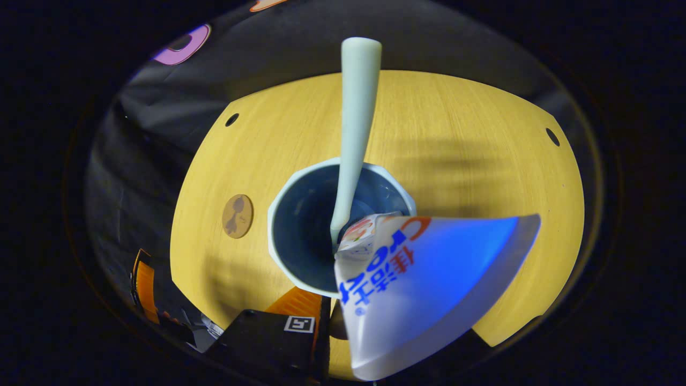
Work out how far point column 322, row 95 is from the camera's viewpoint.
31.1 centimeters
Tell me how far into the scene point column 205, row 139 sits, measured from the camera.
41.8 centimeters
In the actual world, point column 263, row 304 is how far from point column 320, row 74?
59.4 centimeters
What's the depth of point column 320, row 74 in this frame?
33.9 centimeters
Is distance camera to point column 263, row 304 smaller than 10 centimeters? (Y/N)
N
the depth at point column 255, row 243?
24.5 centimeters
